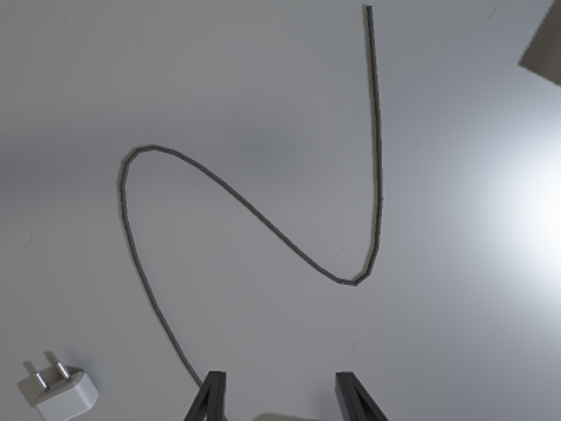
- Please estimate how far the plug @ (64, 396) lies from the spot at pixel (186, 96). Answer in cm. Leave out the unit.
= 23.2
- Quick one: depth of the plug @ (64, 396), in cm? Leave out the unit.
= 32.5
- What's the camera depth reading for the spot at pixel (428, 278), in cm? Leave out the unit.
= 33.5
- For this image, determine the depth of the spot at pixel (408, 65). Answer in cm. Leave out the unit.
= 29.8
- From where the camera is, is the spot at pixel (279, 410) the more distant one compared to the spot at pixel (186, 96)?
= yes
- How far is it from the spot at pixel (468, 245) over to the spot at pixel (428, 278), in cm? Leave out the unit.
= 3.7
